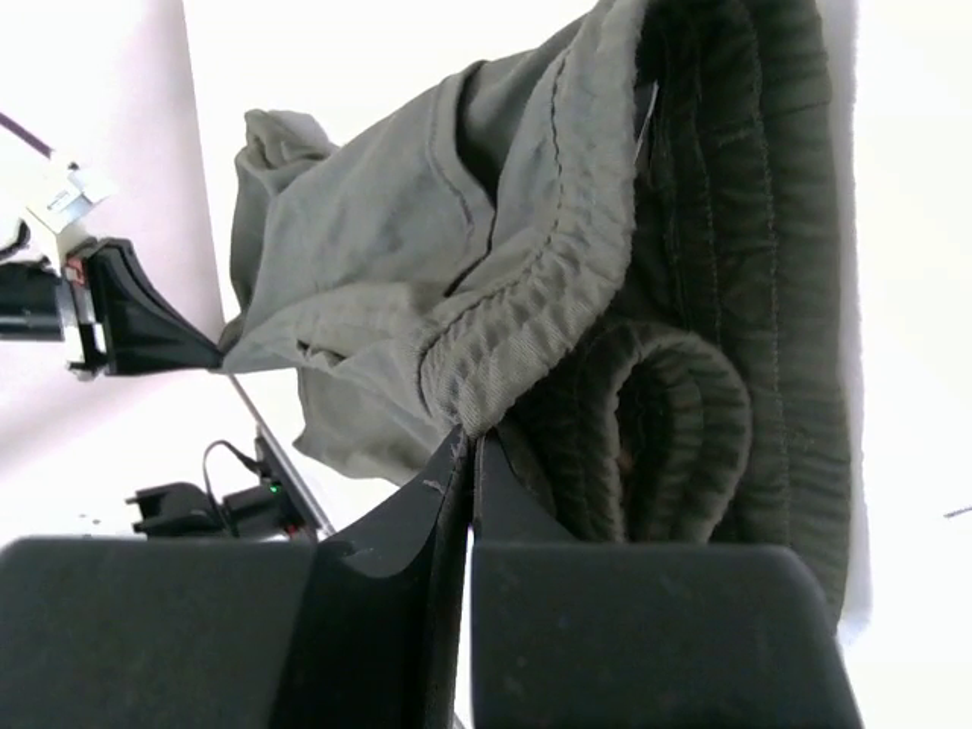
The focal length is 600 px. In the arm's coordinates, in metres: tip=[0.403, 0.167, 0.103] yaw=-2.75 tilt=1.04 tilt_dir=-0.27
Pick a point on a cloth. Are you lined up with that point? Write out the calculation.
Cloth: pixel (511, 296)
Spot straight below the gripper: (519, 423)
Offset right in the image: about 0.002 m
Offset up in the image: about 0.035 m
Image right, in the arm's axes = (cos(yaw), sin(yaw)) = (cos(-2.75), sin(-2.75)) = (-0.924, -0.382)
Image up, in the arm's axes = (-sin(yaw), cos(yaw)) = (0.382, -0.924)
Move = offset right * image right + offset up * image up = 0.002 * (-0.924, -0.382) + 0.035 * (0.382, -0.924) = (0.012, -0.033) m
New position = tip + move = (0.403, 0.167) + (0.012, -0.033) = (0.415, 0.134) m
Length of the move = sqrt(0.012^2 + (-0.033)^2) = 0.035 m
Lined up (within 0.02 m)? 0.035 >= 0.02, so no
